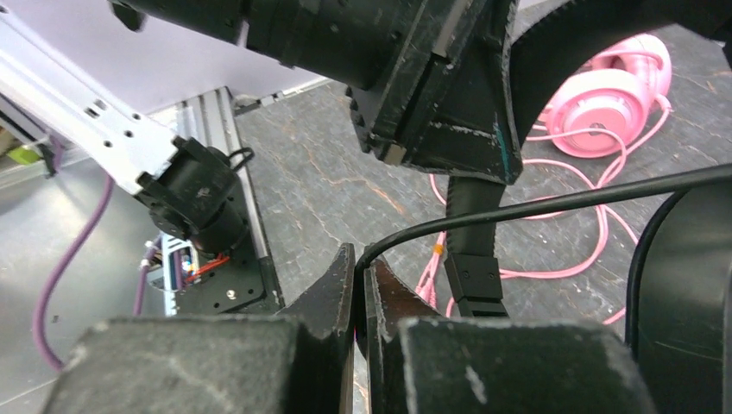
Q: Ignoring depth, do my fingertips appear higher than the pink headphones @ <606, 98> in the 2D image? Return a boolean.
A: False
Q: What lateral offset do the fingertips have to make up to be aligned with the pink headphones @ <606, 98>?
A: 10.3 inches to the right
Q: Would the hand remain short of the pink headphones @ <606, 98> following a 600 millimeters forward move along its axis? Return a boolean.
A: False
